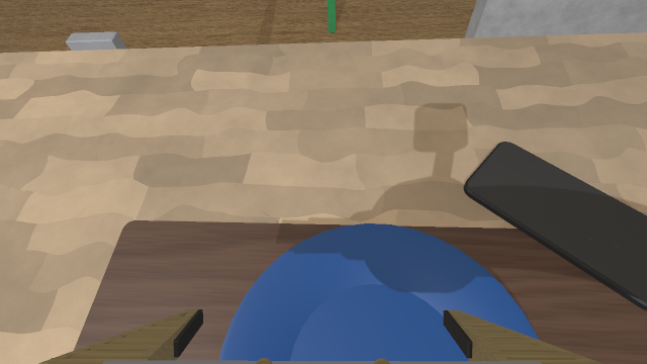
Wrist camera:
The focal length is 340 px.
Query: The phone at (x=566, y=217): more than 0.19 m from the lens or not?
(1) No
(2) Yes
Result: 2
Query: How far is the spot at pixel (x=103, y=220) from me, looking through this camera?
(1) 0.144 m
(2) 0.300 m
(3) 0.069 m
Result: 2
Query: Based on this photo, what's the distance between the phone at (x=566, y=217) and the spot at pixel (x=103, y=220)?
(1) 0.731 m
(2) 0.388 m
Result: 2
